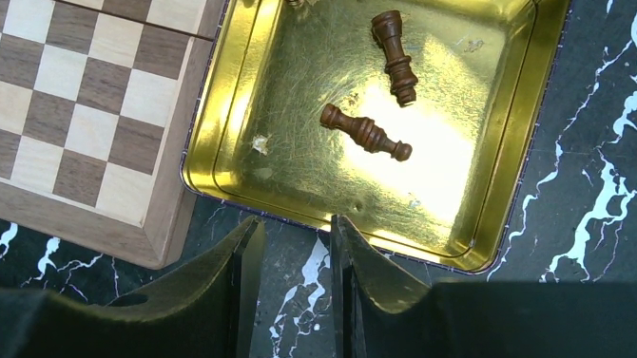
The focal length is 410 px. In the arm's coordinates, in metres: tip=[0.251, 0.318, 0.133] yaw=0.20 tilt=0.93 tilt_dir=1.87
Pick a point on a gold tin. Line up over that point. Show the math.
Gold tin: pixel (311, 183)
Spot straight below the gripper: (319, 215)
Gap right in the picture ≈ -0.009 m
Gap up in the picture ≈ 0.018 m
Picture right, in the arm's axes = (cos(yaw), sin(yaw)) = (cos(0.20), sin(0.20)) = (0.980, 0.199)
Picture up, in the arm's axes = (-sin(yaw), cos(yaw)) = (-0.199, 0.980)
Move = gap right * picture right + gap up * picture up = -0.009 * (0.980, 0.199) + 0.018 * (-0.199, 0.980) = (-0.012, 0.016) m
Goal = tip + move = (0.251, 0.318) + (-0.012, 0.016) = (0.239, 0.334) m
Distance to move = sqrt((-0.012)^2 + 0.016^2) = 0.02000 m
Lined up before the move (within 0.02 m)? 0.02000 >= 0.02, so no
